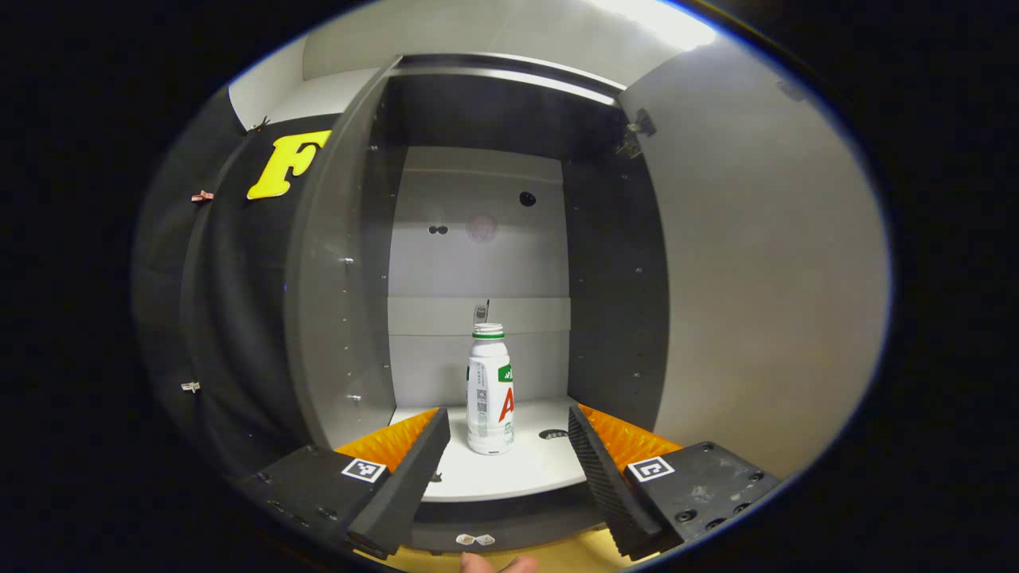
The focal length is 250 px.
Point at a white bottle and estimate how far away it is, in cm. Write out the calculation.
Location: (489, 371)
Edge pixels: (466, 388), (513, 388)
Apparent size = 513 − 466 = 47 px
Physical size ≈ 5.7 cm
Depth = focal length × physical size ÷ apparent size = 250 × 5.7 ÷ 47 = 30.3 cm
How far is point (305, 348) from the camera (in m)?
0.136
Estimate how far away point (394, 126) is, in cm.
30.5
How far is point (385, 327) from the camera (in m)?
0.402
